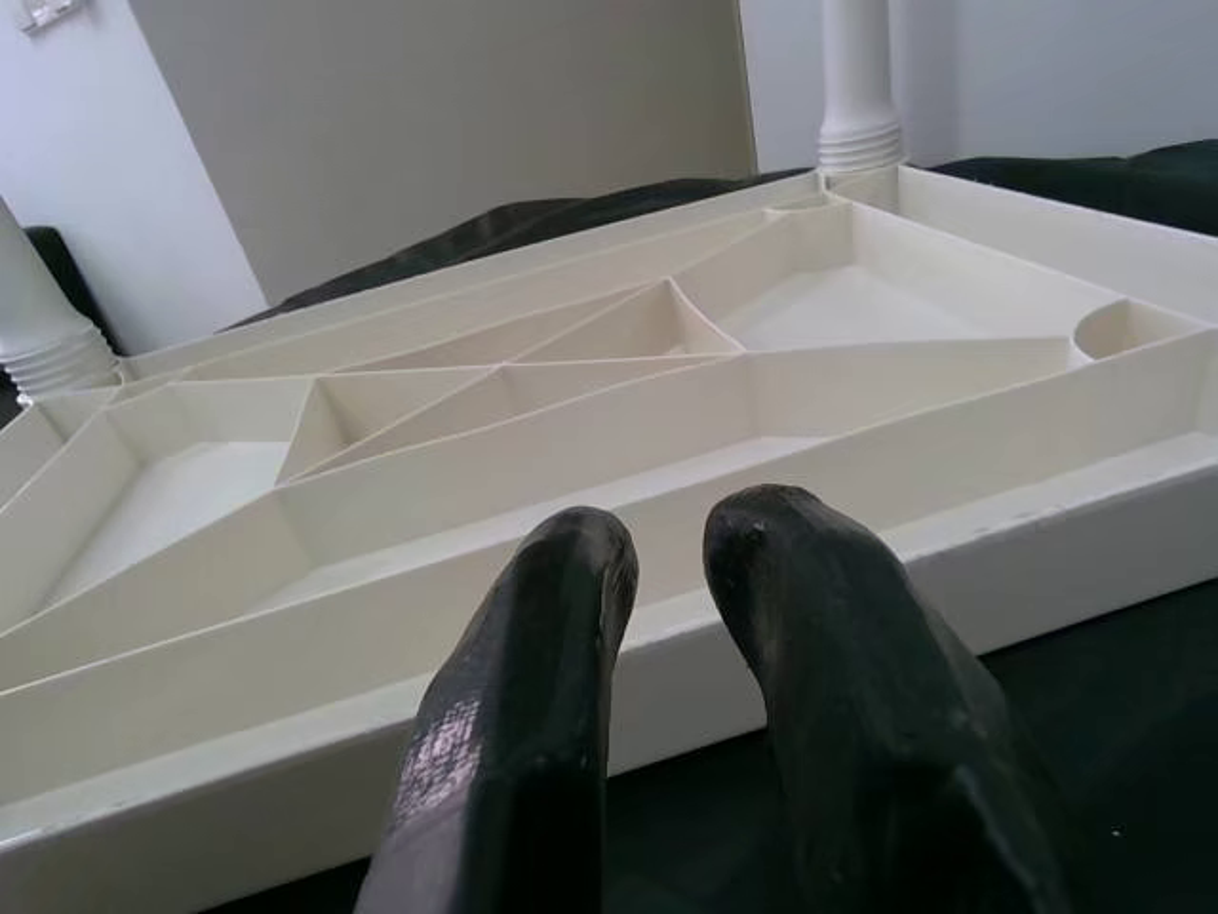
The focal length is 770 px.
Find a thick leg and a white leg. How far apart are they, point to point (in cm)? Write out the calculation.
Thick leg: at (488, 724), depth ≈ 6.1 cm
White leg: at (861, 132), depth ≈ 41.4 cm
Offset in the image plane ≈ 24.1 cm
Depth offset = 41.4 - 6.1 = 35.3 cm
Total distance = sqrt(offset in the image plane^2 + depth offset^2) = sqrt(24.1^2 + 35.3^2) = 42.7 cm
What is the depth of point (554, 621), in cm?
6.9
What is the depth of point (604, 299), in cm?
30.5
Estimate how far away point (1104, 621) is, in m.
0.161
